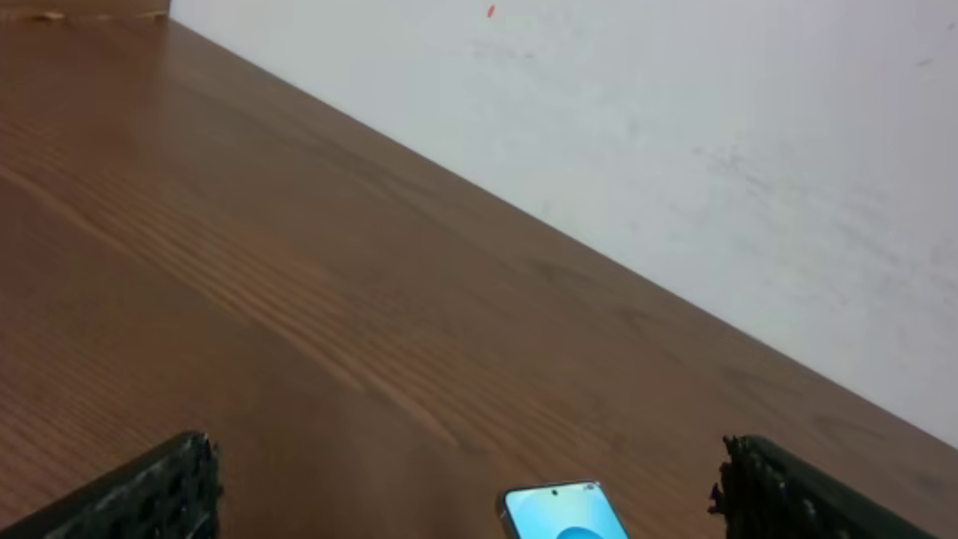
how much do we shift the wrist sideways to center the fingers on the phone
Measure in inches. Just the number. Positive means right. 2.0
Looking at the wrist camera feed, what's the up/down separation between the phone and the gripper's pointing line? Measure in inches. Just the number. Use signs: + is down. 7.2
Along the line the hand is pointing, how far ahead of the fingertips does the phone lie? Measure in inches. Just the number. 5.2
